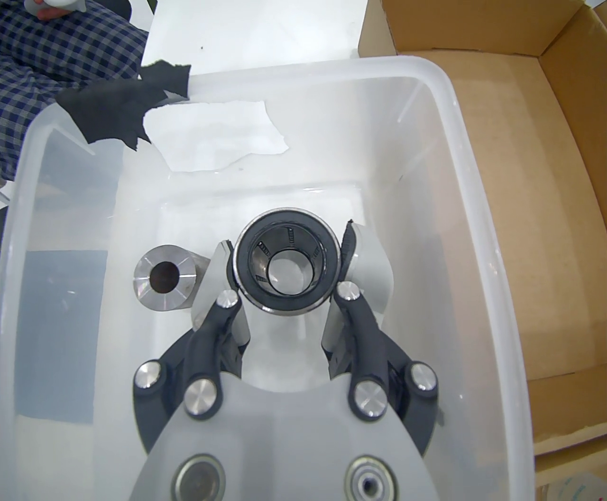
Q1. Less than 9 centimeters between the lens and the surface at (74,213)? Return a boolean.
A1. False

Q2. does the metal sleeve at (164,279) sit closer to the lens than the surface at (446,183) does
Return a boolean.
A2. False

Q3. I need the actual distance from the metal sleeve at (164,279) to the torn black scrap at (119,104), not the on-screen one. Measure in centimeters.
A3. Approx. 9.1 centimeters.

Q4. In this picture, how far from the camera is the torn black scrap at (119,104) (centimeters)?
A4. Approx. 10.1 centimeters.

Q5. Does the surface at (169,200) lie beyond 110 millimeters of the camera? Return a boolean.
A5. True

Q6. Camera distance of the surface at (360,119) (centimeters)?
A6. Approx. 12.2 centimeters.

